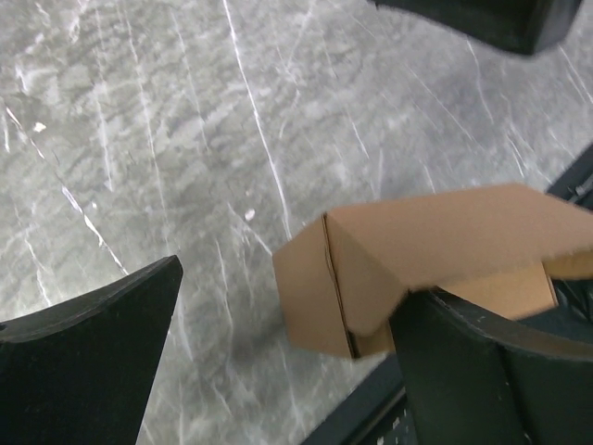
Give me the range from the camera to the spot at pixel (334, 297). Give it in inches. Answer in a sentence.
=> From the viewpoint of this photo, the spot at pixel (334, 297) is 6.1 in away.
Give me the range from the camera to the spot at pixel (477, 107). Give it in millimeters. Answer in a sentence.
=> The spot at pixel (477, 107) appears at a camera distance of 330 mm.
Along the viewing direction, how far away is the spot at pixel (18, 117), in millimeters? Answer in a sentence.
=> The camera is separated from the spot at pixel (18, 117) by 223 mm.
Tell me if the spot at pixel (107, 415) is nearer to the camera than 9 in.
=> Yep.
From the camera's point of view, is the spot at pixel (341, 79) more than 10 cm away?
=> Yep.
